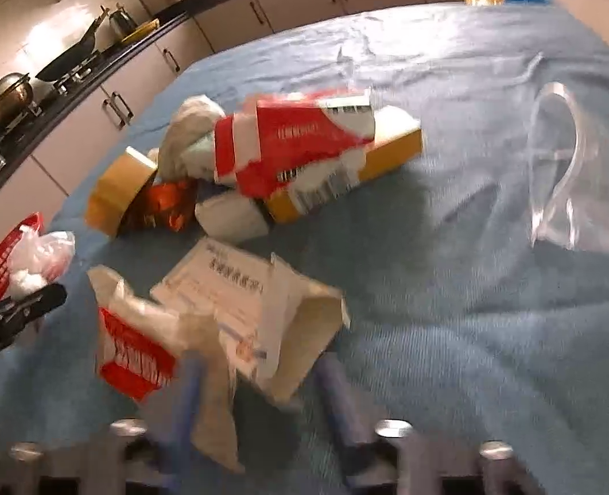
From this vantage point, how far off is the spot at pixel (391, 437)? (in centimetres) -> 7.3 centimetres
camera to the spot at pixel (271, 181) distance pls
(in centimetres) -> 18.2 centimetres
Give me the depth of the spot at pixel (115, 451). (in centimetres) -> 6.0 centimetres
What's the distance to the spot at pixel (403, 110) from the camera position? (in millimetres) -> 259 millimetres
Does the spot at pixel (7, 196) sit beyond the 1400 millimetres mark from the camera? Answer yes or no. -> no
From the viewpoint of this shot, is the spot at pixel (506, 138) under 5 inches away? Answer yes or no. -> no
